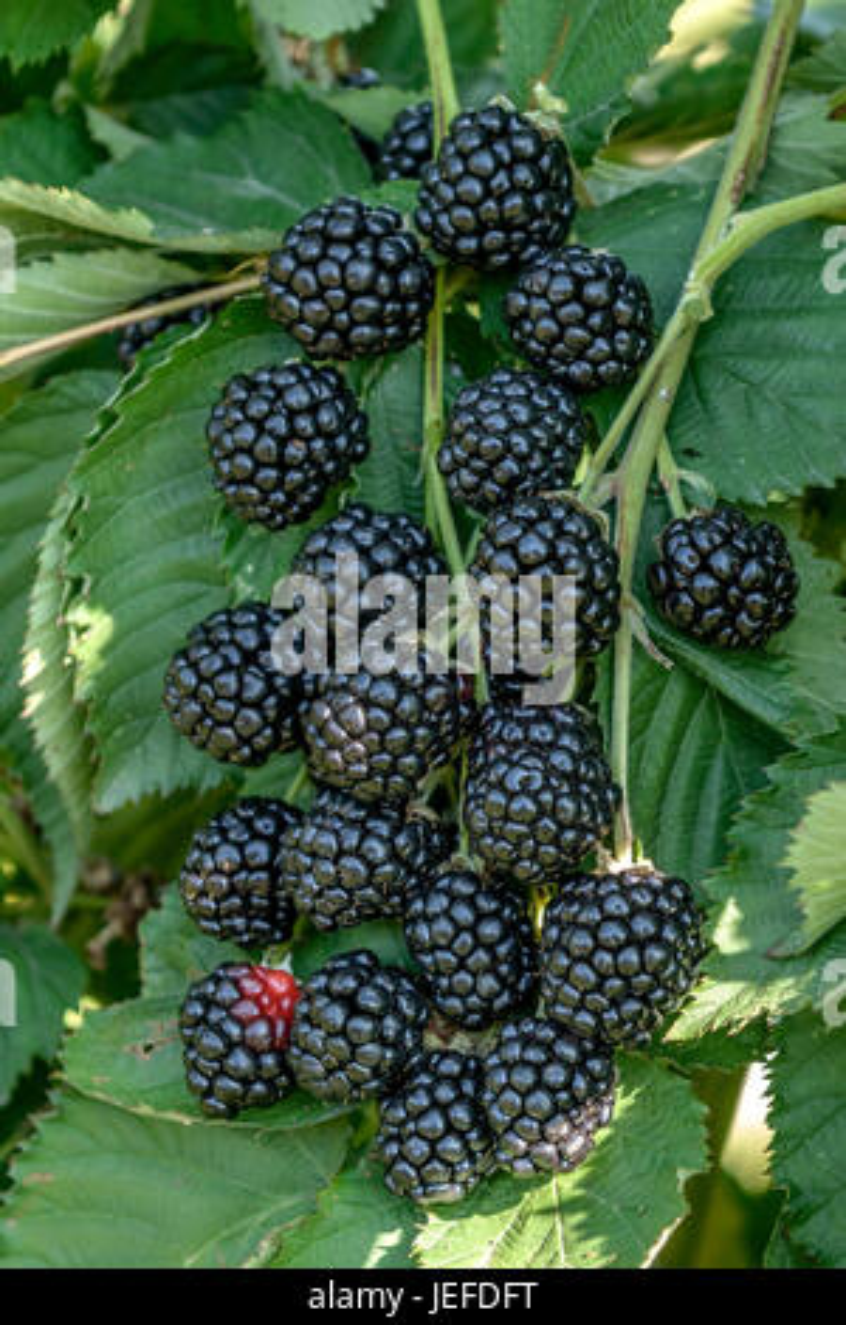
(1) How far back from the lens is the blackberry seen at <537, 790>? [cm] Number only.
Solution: 31.6
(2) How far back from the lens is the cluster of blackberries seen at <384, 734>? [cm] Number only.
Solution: 32.4
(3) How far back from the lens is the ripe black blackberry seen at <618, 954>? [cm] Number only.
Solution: 31.4
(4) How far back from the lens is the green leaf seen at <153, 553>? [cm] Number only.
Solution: 37.6
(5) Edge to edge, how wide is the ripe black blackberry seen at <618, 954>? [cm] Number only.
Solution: 2.3
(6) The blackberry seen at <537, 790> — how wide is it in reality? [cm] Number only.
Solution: 2.2
